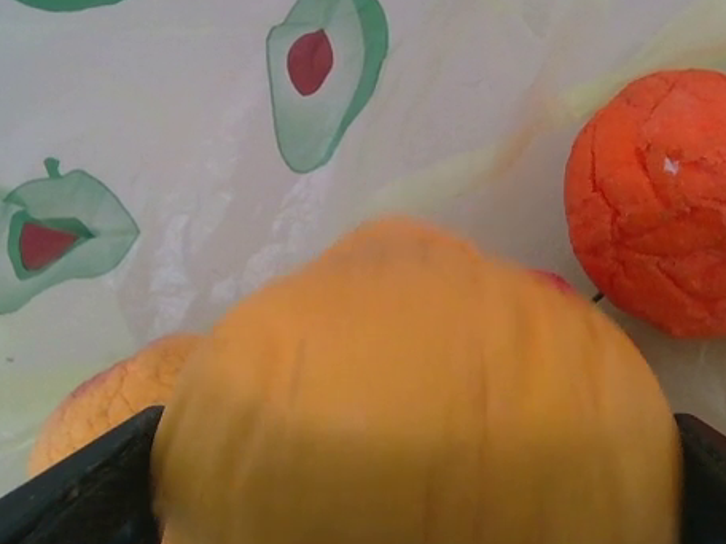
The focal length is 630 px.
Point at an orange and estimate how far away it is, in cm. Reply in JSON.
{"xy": [417, 430], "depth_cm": 7.2}
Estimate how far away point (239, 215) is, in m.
0.193
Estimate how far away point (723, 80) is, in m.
0.136
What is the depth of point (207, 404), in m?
0.081
